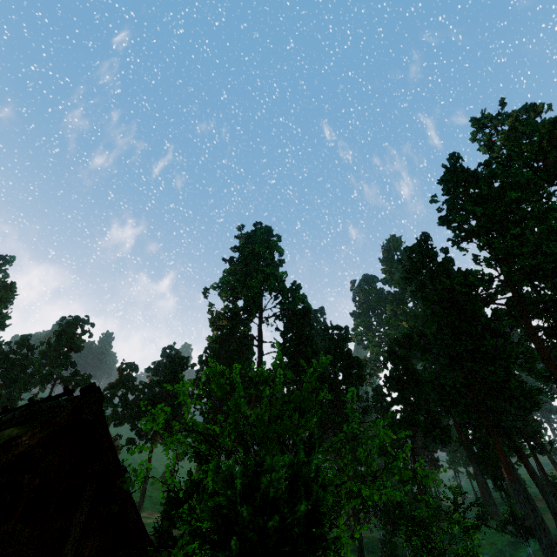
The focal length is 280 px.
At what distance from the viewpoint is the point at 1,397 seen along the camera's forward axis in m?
44.1

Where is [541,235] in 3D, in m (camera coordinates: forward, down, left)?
(25.33, -3.92, -23.94)

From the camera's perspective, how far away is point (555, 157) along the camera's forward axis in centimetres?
3175

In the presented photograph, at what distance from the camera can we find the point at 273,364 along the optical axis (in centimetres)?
991

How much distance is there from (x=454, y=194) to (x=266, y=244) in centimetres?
3113

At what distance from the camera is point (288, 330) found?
42969mm

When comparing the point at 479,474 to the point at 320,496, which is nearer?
the point at 320,496

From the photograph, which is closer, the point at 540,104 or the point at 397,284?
the point at 540,104

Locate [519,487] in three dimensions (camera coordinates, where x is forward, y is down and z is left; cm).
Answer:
(2288, 1719, -1977)

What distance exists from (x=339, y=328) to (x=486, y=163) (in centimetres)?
3141

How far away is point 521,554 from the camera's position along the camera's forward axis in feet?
108

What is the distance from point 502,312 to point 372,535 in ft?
124

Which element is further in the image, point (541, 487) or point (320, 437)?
point (541, 487)

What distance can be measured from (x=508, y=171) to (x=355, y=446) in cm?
5932

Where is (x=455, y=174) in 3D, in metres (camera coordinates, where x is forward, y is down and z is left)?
(38.62, -14.42, -24.56)

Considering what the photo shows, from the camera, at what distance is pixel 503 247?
28.5 meters

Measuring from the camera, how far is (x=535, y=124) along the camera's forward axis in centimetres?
3869

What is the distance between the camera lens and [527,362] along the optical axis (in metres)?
30.5

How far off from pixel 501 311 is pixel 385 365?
1585cm

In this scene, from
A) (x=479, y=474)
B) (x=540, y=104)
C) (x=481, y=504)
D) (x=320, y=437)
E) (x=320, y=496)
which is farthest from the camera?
(x=479, y=474)

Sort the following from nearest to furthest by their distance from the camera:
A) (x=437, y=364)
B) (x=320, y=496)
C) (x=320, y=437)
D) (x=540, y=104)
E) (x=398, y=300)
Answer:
(x=320, y=496)
(x=320, y=437)
(x=540, y=104)
(x=437, y=364)
(x=398, y=300)

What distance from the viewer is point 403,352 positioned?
3822 centimetres

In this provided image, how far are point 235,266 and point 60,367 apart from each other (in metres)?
35.3
